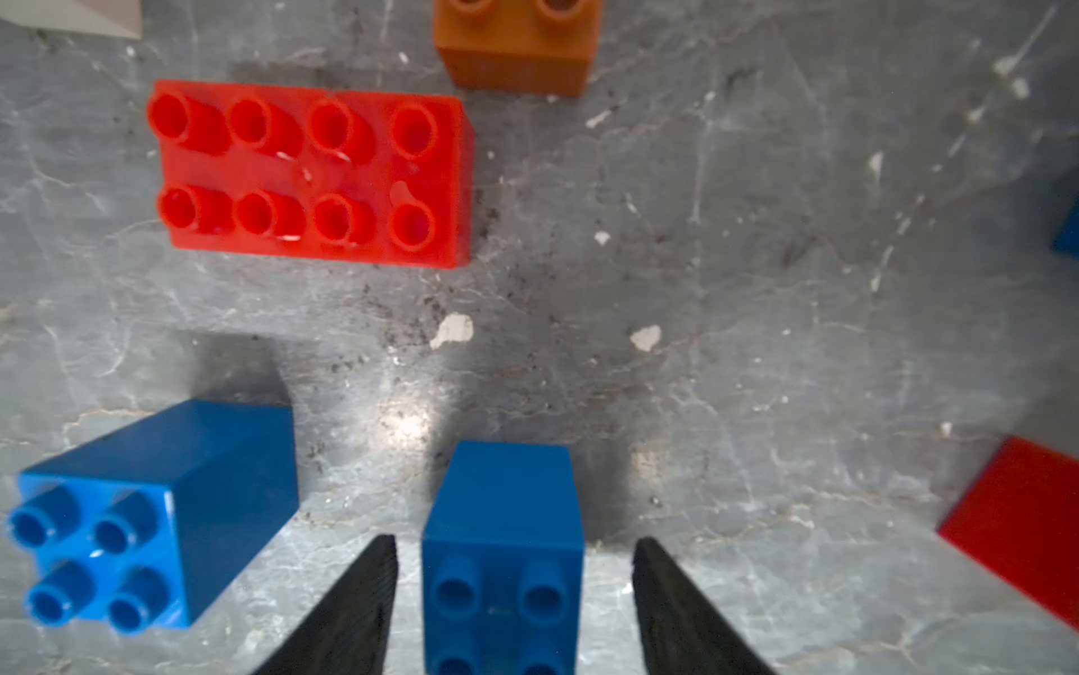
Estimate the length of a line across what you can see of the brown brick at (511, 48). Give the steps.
True span ≈ 3.2 cm
Opposite edges: (436, 48), (597, 48)
Span in pixels = 597 - 436 = 161 px
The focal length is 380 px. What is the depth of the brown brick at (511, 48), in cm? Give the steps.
Depth = focal length · true span / span in pixels = 380 · 3.2 / 161 = 7.6 cm
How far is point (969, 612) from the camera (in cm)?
11.2
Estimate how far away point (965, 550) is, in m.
0.102
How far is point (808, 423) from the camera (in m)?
0.103
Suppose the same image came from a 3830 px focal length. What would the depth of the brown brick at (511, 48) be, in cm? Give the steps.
Depth = focal length · true span / span in pixels = 3830 · 3.2 / 161 = 76.1 cm
